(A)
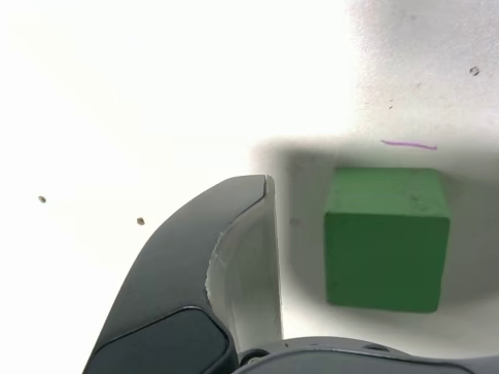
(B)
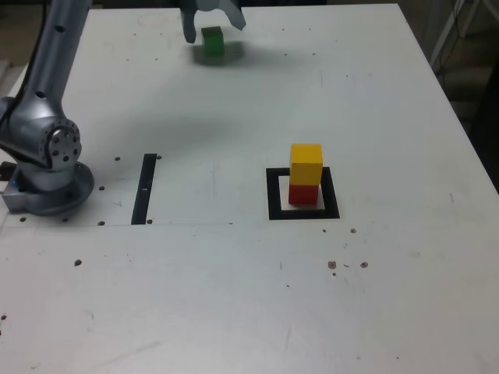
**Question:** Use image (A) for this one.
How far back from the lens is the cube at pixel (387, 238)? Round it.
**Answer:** 5 inches

